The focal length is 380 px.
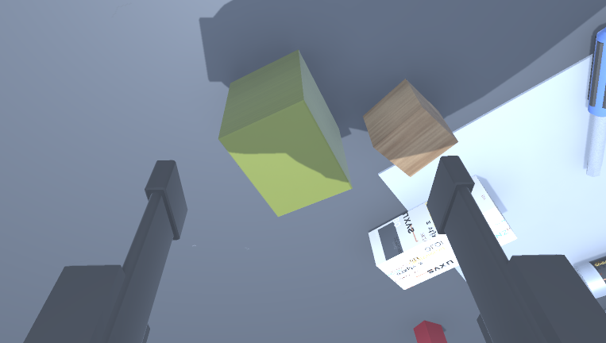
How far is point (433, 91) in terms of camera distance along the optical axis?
263mm

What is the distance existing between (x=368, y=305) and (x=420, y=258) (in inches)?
5.49

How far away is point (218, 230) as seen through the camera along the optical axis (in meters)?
0.34

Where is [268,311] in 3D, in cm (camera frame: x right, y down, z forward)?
(-3.8, 15.6, 42.7)

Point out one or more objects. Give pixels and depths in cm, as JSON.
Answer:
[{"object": "cube", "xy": [408, 129], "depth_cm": 23.6}, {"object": "box", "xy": [420, 243], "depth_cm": 30.6}, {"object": "block", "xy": [284, 136], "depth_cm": 20.0}]

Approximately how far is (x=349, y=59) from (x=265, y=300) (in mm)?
279

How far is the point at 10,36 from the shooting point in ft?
0.74

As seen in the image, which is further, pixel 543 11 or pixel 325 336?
pixel 325 336

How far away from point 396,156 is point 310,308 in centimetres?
24.7

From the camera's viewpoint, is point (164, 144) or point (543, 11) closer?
point (543, 11)

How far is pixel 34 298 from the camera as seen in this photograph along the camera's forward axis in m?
0.39

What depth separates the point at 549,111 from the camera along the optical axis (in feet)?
0.91

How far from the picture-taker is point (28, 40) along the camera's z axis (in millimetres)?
227

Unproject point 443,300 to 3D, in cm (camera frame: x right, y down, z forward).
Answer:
(15.7, 14.4, 43.1)

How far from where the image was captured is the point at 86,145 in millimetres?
277

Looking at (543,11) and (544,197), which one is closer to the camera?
(543,11)

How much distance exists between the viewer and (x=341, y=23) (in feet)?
0.76

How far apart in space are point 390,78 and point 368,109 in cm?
2.6
